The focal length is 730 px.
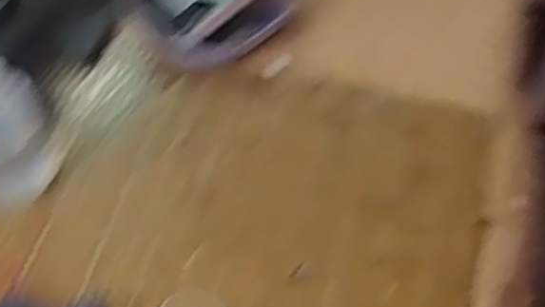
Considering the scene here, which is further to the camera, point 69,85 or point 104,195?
point 69,85

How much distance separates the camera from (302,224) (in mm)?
569

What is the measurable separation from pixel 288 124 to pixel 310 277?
136 millimetres

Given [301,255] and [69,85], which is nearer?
[301,255]

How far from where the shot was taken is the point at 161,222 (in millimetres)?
557

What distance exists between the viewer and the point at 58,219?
0.554m

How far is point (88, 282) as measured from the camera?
1.722 feet

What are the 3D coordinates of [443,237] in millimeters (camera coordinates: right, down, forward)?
(123, 61, 557)

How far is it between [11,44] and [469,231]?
41.5 centimetres

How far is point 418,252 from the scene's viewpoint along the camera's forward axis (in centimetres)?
54.9

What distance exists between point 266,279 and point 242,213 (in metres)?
0.057

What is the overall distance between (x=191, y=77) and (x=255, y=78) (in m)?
0.057

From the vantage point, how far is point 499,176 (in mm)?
599

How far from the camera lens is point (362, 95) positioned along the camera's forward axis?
25.19 inches

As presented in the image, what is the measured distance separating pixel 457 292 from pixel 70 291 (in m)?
0.277

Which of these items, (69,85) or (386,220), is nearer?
(386,220)

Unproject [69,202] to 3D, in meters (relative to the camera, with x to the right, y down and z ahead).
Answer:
(-0.161, 0.040, 0.565)

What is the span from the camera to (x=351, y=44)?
684mm

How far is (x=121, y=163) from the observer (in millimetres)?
591

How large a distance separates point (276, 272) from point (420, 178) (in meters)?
0.136

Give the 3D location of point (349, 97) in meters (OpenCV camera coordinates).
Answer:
(0.064, -0.048, 0.635)
